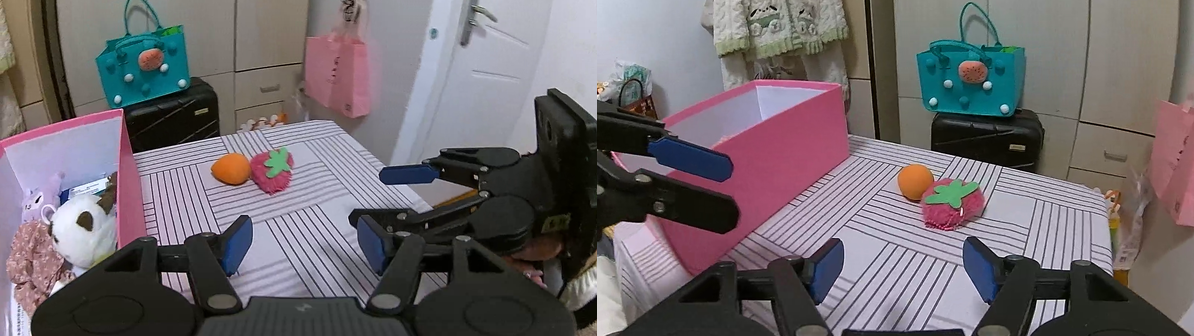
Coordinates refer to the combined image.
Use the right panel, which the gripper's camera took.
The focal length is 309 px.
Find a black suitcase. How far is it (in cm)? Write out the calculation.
Pixel: (985, 137)
Opposite edges: (932, 120), (1043, 144)
Apparent size = √((1043 − 932)² + (144 − 120)²) = 114 px
Actual size ≈ 35.2 cm
Depth = focal length × actual size ÷ apparent size = 309 × 35.2 ÷ 114 = 95.4 cm
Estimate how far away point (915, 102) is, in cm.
118.0
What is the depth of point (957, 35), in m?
0.990
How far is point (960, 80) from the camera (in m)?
0.881
